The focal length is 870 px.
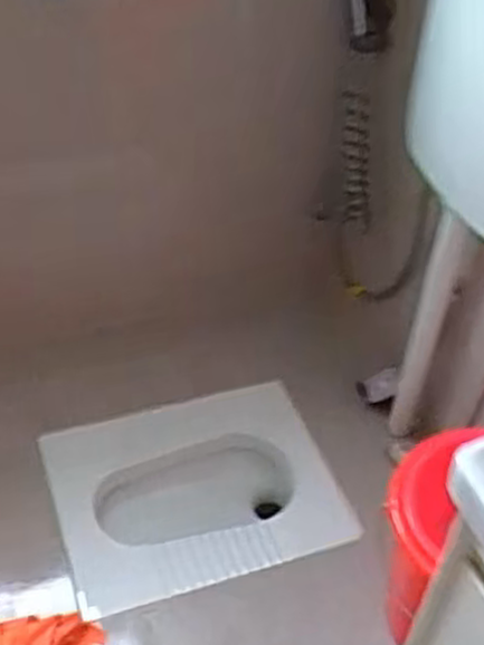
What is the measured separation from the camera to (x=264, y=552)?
182.8 centimetres

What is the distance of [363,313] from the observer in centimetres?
215.4

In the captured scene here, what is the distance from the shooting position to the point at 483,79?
136.0 cm

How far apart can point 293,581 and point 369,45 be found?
1.062 metres

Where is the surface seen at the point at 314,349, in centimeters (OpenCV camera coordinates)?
(19.2, 7.2, 228.1)

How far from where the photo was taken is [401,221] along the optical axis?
1.872m

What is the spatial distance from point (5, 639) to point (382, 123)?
47.49 inches

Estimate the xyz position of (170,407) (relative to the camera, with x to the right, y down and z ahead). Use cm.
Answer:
(-16.0, 19.3, 195.7)

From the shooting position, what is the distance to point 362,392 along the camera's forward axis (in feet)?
6.431

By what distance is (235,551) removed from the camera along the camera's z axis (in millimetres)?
1827

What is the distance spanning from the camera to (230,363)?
231.5 cm

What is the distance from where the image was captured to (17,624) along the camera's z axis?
149.4 cm

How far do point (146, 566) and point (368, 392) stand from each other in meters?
0.615

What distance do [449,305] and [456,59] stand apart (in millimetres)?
515

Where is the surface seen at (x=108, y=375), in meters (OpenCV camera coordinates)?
(-0.343, 0.138, 2.259)

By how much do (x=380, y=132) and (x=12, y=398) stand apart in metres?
1.148

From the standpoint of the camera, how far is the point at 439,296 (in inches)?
67.82

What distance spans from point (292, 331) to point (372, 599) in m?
0.887
